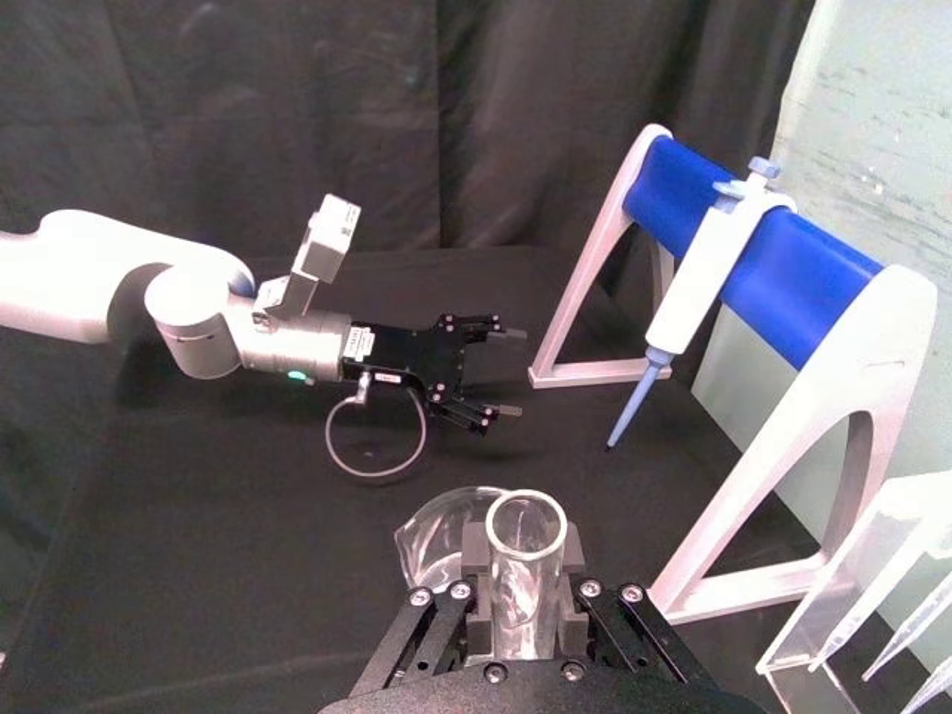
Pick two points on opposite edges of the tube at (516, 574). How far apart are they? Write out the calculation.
True size ≈ 1.6 cm
Edge pixels: (491, 574), (560, 574)
Apparent size = 560 − 491 = 69 px
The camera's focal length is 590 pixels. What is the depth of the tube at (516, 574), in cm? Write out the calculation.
Distance = focal length × true size / apparent size = 590 × 1.6 / 69 = 13.7 cm
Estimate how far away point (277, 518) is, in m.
0.480
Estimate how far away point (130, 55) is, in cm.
69.6
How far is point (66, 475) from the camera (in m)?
1.032
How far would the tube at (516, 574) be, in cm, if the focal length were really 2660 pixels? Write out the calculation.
Distance = focal length × true size / apparent size = 2660 × 1.6 / 69 = 61.7 cm
